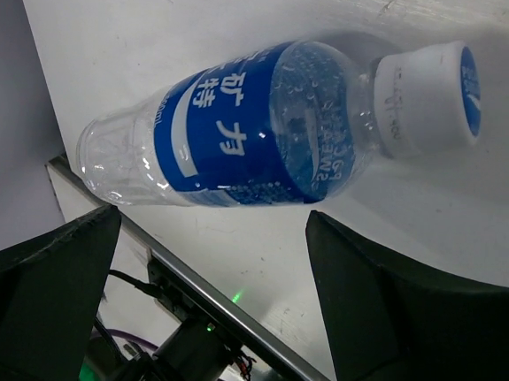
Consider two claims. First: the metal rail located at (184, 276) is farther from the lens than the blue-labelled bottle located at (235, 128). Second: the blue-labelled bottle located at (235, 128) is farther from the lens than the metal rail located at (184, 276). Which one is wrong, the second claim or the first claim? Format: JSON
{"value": "the second claim"}
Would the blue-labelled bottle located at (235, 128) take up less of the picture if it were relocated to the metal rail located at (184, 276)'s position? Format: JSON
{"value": "yes"}
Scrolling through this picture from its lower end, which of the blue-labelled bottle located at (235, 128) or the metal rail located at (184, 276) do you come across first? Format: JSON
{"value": "the metal rail"}
